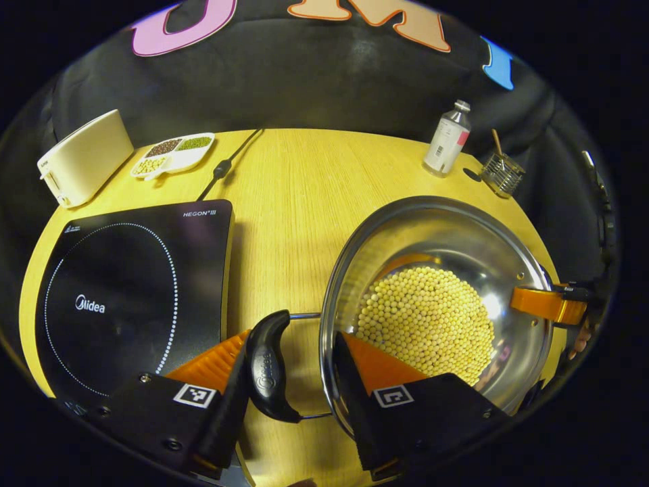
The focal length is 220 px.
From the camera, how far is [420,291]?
0.19 meters

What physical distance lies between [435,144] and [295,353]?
408 millimetres

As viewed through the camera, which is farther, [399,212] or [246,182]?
[246,182]

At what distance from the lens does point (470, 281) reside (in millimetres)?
198

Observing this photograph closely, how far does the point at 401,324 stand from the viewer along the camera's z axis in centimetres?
17.2

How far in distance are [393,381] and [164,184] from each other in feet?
1.23

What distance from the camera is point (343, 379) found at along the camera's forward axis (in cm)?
8.8

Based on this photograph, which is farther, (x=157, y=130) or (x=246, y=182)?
(x=157, y=130)

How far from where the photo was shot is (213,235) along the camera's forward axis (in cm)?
16.1

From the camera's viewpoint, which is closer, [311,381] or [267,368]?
[267,368]

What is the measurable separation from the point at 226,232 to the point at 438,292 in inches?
8.27

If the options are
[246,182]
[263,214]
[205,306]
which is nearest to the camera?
[205,306]

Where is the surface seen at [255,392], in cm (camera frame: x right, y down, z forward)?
(-3.1, 8.3, 7.7)

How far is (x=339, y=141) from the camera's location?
383 millimetres

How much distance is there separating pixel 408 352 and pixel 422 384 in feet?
0.36

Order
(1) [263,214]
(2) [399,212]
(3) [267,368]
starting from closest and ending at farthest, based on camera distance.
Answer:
(3) [267,368]
(2) [399,212]
(1) [263,214]

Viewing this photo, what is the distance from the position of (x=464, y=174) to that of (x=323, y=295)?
437mm

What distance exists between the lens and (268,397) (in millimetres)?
76

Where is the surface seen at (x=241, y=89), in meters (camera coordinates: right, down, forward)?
(-0.147, -0.345, 0.295)

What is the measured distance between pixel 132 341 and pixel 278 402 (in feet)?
0.39

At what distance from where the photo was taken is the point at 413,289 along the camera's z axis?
0.630ft

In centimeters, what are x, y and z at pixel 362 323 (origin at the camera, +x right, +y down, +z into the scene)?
(3.3, 7.6, 16.9)

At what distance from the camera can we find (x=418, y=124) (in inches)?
16.30
